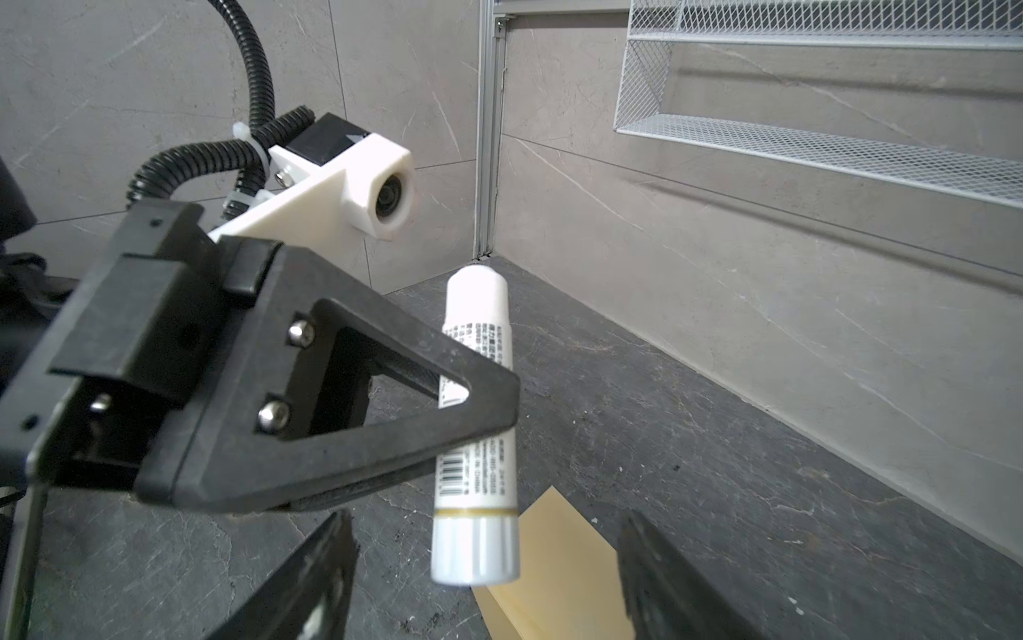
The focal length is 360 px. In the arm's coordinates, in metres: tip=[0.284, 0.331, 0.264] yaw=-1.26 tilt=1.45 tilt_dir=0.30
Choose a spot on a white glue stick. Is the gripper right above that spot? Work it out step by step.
White glue stick: at (474, 494)
Where the gripper would land: (484, 528)
Error right in the picture: about -0.003 m
Error up in the picture: about 0.006 m
Picture right, in the arm's axes = (cos(yaw), sin(yaw)) = (cos(-1.26), sin(-1.26)) = (0.306, -0.952)
Picture up, in the arm's axes = (-sin(yaw), cos(yaw)) = (0.952, 0.306)
Move = error right * picture right + error up * picture up = -0.003 * (0.306, -0.952) + 0.006 * (0.952, 0.306) = (0.005, 0.005) m
Goal = tip + move = (0.284, 0.331) + (0.005, 0.005) = (0.289, 0.336) m
Distance to move = sqrt(0.005^2 + 0.005^2) = 0.007 m
Lined up (within 0.02 m)? 0.007 < 0.02, so yes
